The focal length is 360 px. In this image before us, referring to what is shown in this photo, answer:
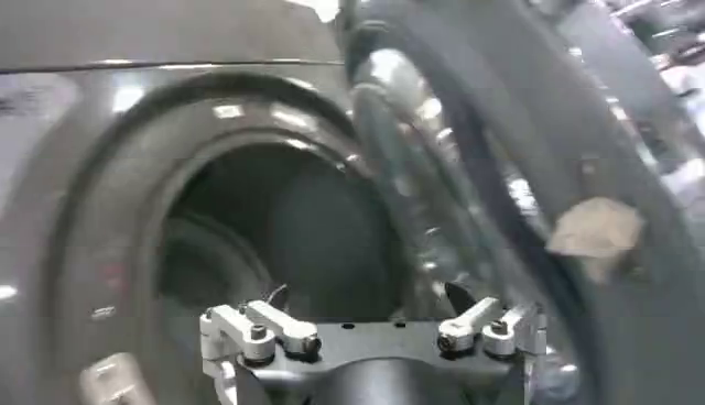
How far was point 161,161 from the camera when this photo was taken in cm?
37.7

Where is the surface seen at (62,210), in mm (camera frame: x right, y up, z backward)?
(-243, -7, -305)

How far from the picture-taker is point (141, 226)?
342mm

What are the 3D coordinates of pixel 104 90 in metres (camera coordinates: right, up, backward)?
(-0.243, 0.111, -0.356)

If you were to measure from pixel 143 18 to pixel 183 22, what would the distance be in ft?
0.16

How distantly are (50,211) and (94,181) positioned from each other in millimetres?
43

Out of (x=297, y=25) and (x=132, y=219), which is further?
(x=297, y=25)

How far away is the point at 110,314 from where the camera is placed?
30.4 centimetres

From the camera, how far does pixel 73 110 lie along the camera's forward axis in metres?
0.33

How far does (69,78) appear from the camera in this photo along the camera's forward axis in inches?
13.38

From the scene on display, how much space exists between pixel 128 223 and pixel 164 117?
5.09 inches

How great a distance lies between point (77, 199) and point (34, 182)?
0.03m

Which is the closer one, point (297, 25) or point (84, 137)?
point (84, 137)

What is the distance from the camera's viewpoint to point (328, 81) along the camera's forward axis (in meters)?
0.64

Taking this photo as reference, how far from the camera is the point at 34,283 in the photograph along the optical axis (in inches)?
10.94

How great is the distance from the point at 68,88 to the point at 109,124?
4.5 centimetres

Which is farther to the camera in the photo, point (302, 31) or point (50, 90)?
point (302, 31)

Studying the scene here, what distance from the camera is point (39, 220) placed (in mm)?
293

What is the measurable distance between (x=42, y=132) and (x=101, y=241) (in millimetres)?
106

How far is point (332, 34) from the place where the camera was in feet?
2.35

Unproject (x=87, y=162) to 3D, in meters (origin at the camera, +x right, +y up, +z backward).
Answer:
(-0.239, 0.037, -0.328)
